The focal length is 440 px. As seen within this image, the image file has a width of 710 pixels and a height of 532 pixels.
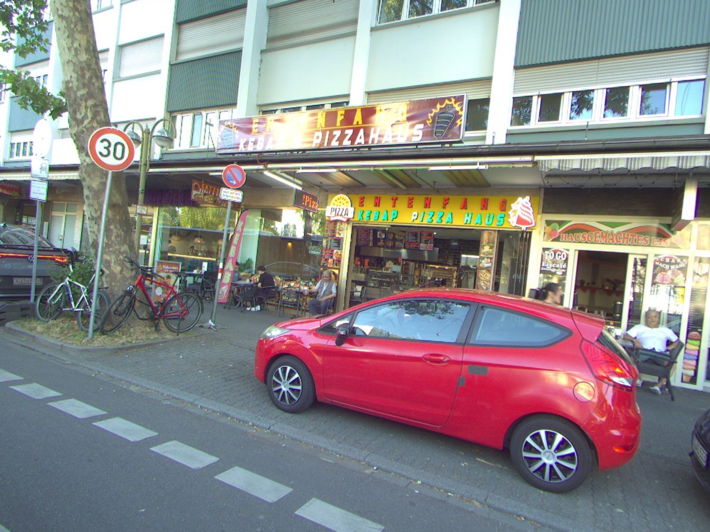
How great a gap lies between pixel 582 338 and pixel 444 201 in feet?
21.6

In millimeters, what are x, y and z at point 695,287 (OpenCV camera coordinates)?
(5854, 355, 7765)

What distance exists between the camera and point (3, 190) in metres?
17.3

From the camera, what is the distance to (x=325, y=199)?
449 inches

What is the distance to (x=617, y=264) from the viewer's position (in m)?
12.5

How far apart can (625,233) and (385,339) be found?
21.0 ft

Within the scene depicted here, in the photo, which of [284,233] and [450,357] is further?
[284,233]

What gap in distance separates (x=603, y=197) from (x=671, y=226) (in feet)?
3.87

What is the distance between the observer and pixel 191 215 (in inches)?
703

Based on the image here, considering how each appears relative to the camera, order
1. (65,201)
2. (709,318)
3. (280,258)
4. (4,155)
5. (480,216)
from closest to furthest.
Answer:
(709,318) → (480,216) → (280,258) → (65,201) → (4,155)

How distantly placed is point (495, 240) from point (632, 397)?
627 cm

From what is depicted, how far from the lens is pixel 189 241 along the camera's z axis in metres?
21.4

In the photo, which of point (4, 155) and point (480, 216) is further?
point (4, 155)

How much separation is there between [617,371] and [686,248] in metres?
5.89

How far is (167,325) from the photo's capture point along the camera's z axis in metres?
7.05

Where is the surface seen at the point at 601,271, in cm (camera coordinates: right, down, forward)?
(727, 16, 1321)

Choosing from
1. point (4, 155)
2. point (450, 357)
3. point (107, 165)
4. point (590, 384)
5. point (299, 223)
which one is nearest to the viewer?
point (590, 384)

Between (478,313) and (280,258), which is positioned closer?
(478,313)

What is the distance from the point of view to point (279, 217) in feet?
44.8

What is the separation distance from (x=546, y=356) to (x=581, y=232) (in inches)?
232

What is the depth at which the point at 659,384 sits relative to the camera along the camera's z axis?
299 inches

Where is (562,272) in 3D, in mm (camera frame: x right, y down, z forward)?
(4051, 121, 8734)

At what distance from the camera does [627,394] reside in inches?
134
